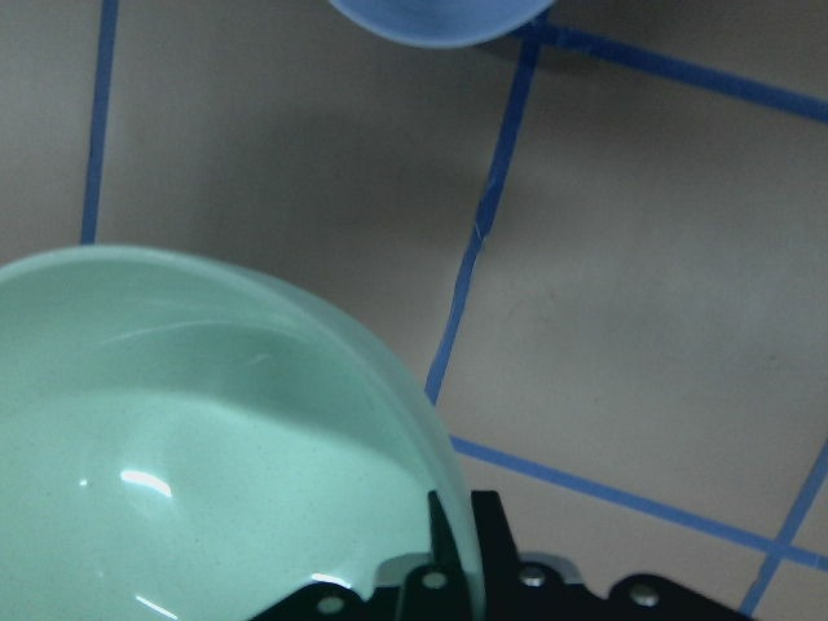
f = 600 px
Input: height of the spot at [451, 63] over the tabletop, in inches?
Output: ~0.0 in
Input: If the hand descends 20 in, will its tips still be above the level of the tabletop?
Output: no
